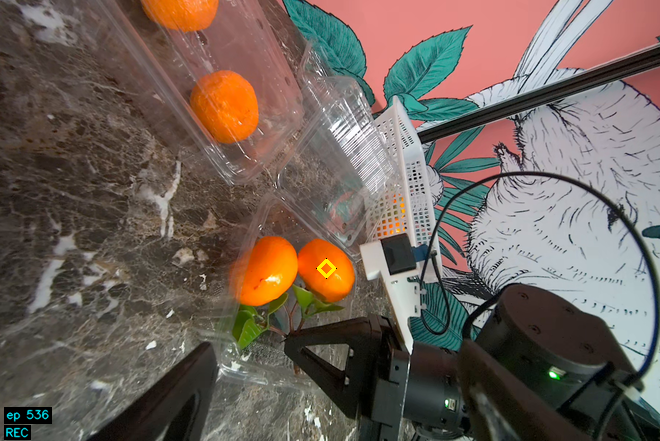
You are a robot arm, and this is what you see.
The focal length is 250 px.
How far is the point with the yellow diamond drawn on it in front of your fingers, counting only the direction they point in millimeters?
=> 109mm
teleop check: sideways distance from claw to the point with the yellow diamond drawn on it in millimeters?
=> Left 7mm
